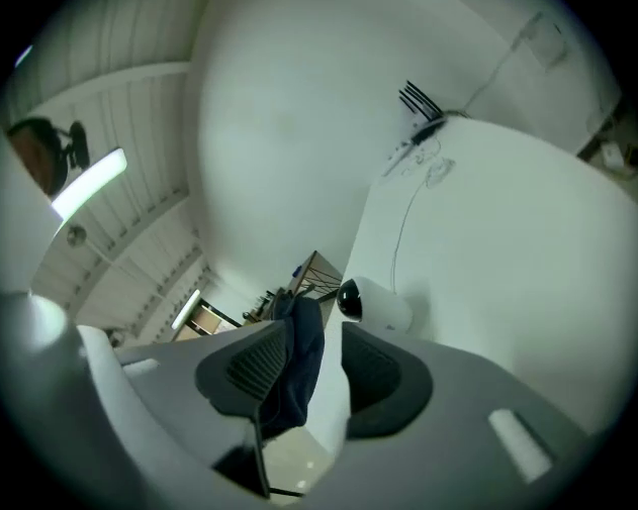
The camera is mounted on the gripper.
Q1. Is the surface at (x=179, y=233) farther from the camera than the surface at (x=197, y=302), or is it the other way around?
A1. The surface at (x=197, y=302).

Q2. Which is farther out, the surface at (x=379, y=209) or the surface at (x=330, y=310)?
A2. The surface at (x=330, y=310).

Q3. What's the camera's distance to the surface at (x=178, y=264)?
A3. Approximately 2.49 metres.

